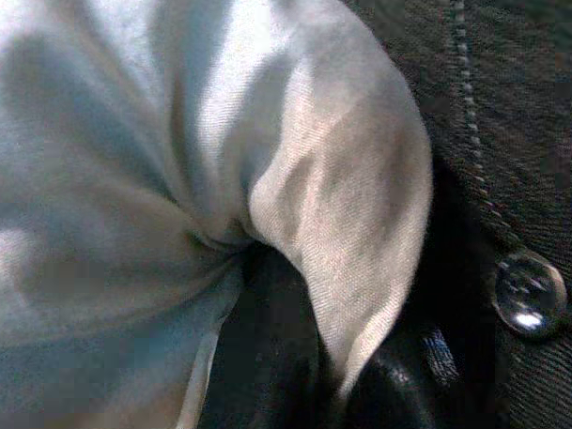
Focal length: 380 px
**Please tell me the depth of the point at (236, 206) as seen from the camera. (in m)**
0.068 m

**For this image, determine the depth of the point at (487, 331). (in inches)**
2.7 in

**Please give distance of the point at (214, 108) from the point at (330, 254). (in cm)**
3.0 cm

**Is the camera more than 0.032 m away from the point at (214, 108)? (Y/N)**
Y

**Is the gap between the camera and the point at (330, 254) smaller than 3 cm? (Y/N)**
N

